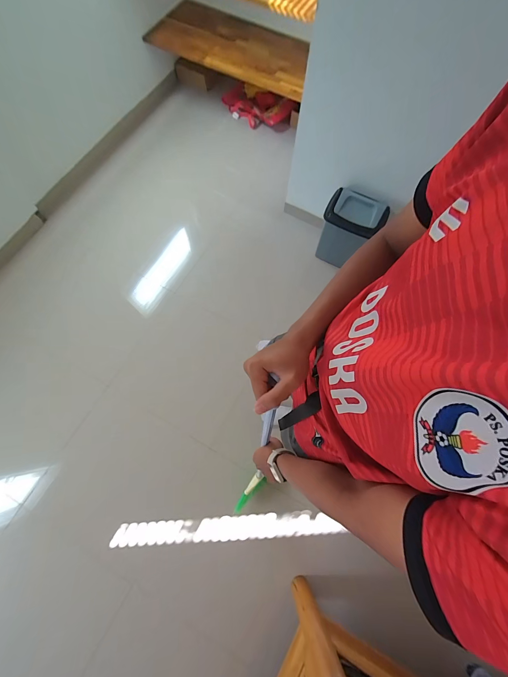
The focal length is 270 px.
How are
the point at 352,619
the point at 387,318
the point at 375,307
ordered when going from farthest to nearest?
1. the point at 352,619
2. the point at 375,307
3. the point at 387,318

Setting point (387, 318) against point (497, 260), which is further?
point (387, 318)

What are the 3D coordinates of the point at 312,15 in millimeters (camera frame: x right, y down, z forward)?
(276, -1536, 1299)

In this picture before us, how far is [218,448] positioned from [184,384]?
1.201 feet

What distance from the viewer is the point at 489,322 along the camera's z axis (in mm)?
179

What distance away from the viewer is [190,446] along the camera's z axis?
1.296m

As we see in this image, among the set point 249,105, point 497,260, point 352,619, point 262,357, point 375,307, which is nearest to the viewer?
point 497,260

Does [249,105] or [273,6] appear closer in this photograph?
[273,6]

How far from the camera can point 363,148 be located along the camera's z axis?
1.456 metres

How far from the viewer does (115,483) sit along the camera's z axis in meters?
1.216

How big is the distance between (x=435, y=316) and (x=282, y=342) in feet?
0.625

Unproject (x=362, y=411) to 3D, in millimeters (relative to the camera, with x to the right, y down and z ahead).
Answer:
(114, 77, 286)

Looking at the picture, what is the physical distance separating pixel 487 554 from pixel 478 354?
4.78 inches

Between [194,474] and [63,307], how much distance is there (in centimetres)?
156.0

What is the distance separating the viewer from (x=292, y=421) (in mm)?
539

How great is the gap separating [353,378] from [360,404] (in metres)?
0.029

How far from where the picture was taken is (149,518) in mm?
1183

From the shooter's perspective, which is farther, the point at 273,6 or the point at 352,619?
the point at 273,6

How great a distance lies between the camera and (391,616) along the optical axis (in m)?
1.075

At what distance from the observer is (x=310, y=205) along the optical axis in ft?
5.324

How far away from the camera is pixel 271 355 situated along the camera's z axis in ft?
1.178

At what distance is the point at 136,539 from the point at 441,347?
141.5 cm

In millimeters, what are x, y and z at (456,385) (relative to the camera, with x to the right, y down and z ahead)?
(136, 32, 184)
